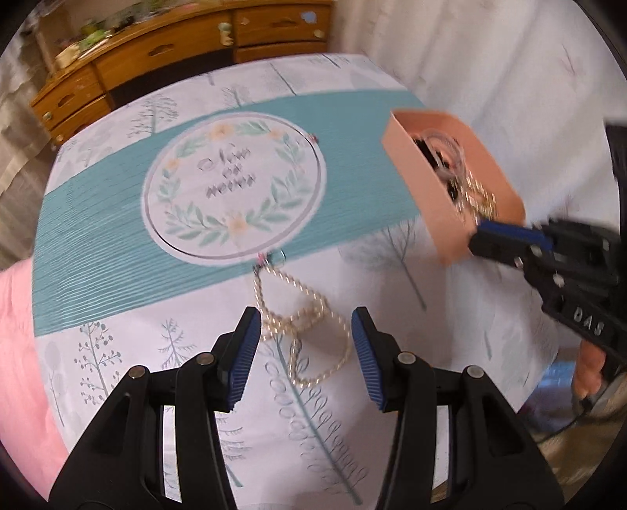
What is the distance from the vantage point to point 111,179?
227 millimetres

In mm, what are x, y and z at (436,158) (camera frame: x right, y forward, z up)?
(143, 226, 97)

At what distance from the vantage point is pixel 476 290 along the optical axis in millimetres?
207

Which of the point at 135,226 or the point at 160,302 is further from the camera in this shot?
the point at 135,226

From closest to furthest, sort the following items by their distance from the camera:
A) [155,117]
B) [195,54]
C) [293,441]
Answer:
[293,441], [155,117], [195,54]

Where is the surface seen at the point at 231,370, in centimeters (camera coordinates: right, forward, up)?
(-2.6, 7.2, -4.3)

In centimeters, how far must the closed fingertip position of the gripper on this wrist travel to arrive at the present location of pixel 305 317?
6.2

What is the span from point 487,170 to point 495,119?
0.161 m

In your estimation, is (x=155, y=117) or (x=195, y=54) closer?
(x=155, y=117)

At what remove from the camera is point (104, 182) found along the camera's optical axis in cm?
22.5

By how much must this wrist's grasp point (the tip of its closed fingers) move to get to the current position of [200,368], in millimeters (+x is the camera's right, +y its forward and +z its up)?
(-37, -61, -8)

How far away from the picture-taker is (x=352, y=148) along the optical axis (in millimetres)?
264

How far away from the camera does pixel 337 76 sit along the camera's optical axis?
13.21 inches

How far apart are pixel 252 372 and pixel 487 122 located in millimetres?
514

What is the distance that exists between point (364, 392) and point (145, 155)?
356 millimetres

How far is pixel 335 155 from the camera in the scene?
0.257m

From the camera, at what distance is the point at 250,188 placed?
0.231 metres

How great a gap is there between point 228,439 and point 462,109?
0.690 meters

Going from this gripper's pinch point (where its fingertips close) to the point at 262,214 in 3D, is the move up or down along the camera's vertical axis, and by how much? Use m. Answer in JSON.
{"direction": "up", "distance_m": 0.065}

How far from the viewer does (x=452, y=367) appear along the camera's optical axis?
0.577ft

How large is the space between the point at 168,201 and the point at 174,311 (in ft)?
0.379

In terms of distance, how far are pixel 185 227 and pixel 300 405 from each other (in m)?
0.188

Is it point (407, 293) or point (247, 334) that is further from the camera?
point (407, 293)

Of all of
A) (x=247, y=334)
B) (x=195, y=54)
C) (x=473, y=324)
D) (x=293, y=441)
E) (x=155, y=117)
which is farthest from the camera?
(x=195, y=54)

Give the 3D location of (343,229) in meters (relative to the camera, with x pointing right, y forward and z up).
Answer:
(0.034, 0.222, 0.016)

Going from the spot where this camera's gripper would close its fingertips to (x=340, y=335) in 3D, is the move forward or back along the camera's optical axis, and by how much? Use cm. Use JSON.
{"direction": "forward", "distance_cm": 5.4}

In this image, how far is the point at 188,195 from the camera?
224 mm
